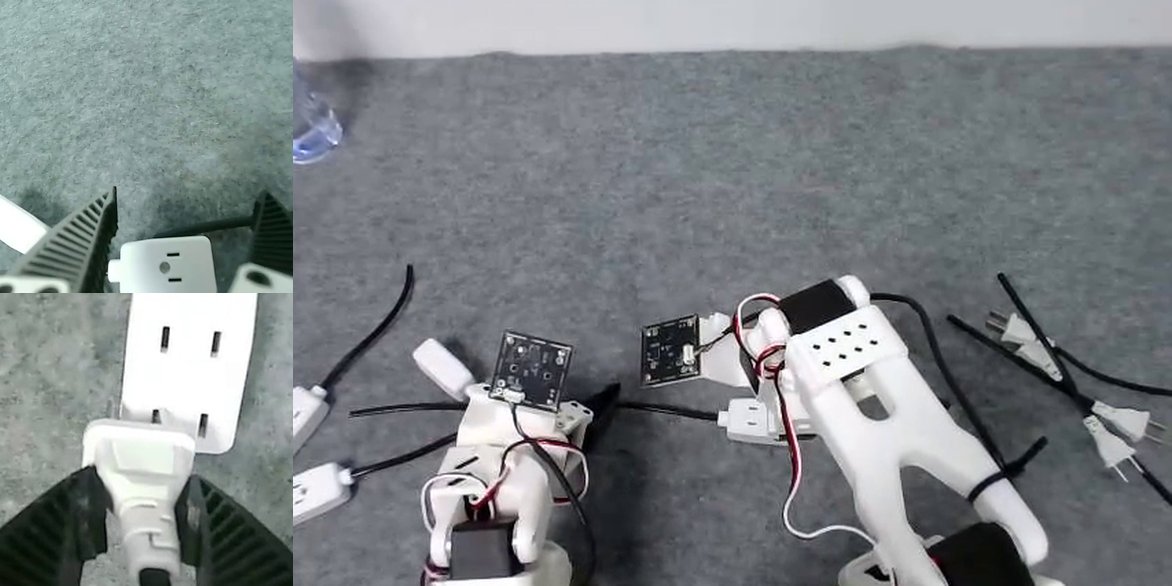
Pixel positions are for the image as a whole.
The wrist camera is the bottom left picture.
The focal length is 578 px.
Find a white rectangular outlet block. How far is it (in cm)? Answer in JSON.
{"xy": [190, 343], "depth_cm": 14.0}
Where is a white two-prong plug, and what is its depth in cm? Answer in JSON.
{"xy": [135, 463], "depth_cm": 13.3}
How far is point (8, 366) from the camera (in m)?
0.16
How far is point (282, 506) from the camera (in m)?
0.18
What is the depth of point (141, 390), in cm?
14.1
